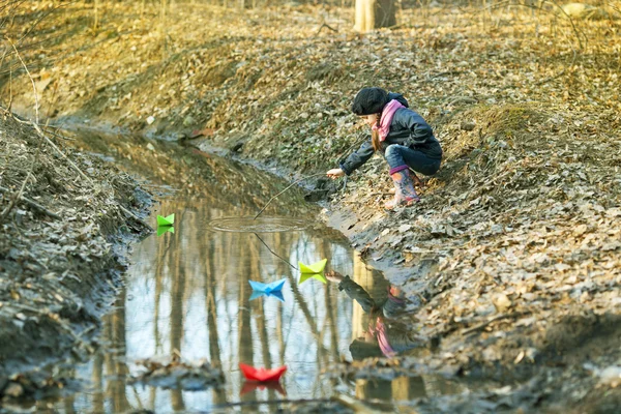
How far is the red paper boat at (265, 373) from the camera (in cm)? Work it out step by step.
Opposite edges: (238, 367), (286, 371)
True span ≈ 31.3 cm
Span in pixels = sqrt((286 - 238)^2 + (371 - 367)^2) = 48 px
Focal length ≈ 1590 px
Distance = focal length * true span / span in pixels = 1590 * 31.3 / 48 = 1036.8 cm
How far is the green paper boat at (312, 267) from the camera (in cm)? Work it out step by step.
Opposite edges: (299, 269), (326, 265)
True span ≈ 27.5 cm
Span in pixels = sqrt((326 - 299)^2 + (269 - 265)^2) = 27 px
Distance = focal length * true span / span in pixels = 1590 * 27.5 / 27 = 1619.4 cm
